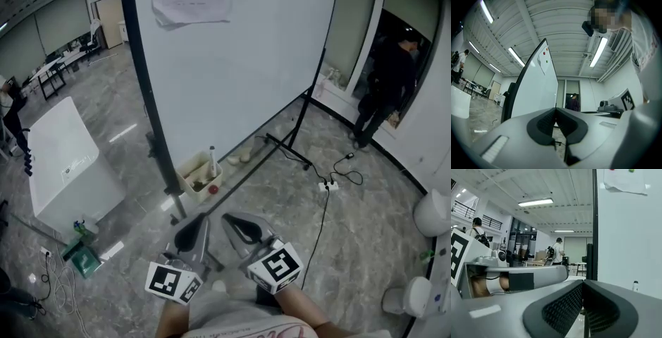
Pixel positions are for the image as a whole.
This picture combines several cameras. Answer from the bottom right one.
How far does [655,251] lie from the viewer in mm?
221

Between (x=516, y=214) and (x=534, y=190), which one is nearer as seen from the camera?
(x=534, y=190)

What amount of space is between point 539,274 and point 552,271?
1.8cm

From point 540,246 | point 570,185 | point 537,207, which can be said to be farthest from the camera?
point 540,246

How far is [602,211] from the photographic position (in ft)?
0.995

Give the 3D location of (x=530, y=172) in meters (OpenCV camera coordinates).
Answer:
(-0.723, -1.754, 1.750)

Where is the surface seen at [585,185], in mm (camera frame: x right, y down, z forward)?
(624, -1674, 1885)

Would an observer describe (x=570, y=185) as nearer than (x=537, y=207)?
Yes

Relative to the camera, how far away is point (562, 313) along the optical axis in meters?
0.083

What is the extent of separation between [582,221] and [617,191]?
3.171 m

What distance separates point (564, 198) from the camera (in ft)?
8.579

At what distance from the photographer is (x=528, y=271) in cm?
12.2

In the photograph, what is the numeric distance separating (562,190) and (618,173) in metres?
2.381

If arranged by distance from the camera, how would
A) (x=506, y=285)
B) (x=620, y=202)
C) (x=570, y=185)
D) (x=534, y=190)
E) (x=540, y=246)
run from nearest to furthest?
(x=506, y=285)
(x=620, y=202)
(x=570, y=185)
(x=534, y=190)
(x=540, y=246)

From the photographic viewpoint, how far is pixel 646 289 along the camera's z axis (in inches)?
9.19

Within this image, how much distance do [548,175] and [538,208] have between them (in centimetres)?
158.5

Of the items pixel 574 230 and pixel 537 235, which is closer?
pixel 574 230

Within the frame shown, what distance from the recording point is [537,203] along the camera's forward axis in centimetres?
253.6

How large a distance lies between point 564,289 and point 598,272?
0.255 meters

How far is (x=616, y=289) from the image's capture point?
7.7cm

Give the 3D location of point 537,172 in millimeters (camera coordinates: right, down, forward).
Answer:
(-544, -1749, 1735)

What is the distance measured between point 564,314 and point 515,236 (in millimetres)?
4337

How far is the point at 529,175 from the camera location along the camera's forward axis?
72.25 inches
